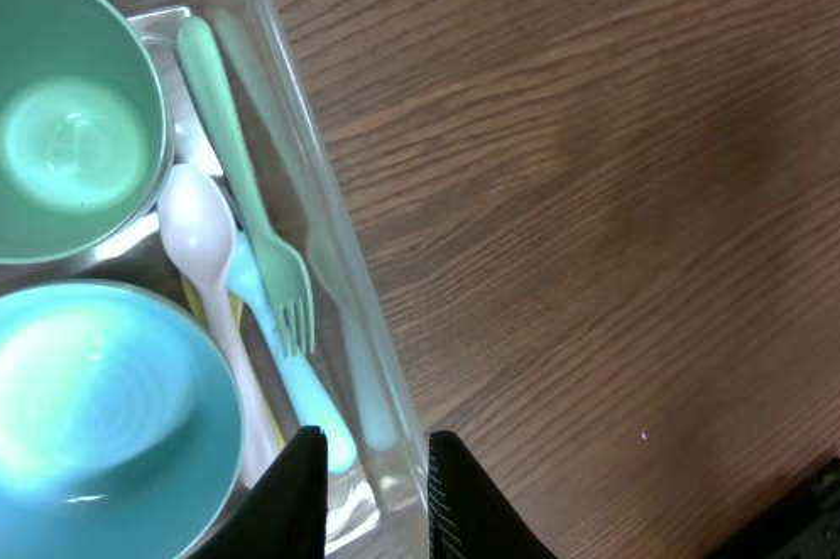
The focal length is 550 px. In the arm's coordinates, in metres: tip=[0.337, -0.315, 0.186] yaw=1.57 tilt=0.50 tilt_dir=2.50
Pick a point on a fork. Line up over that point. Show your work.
Fork: pixel (283, 265)
Going straight down, the gripper lands at: (261, 303)
Error right in the image ≈ 0.011 m
Error up in the image ≈ 0.018 m
Image right, in the arm's axes = (cos(yaw), sin(yaw)) = (cos(1.57), sin(1.57)) = (0.001, 1.000)
Image up, in the arm's axes = (-sin(yaw), cos(yaw)) = (-1.000, 0.001)
Move = error right * image right + error up * image up = 0.011 * (0.001, 1.000) + 0.018 * (-1.000, 0.001) = (-0.018, 0.011) m
Goal = tip + move = (0.337, -0.315) + (-0.018, 0.011) = (0.319, -0.304) m
Length of the move = sqrt((-0.018)^2 + 0.011^2) = 0.021 m
Lined up before the move (within 0.02 m)? 0.021 >= 0.02, so no
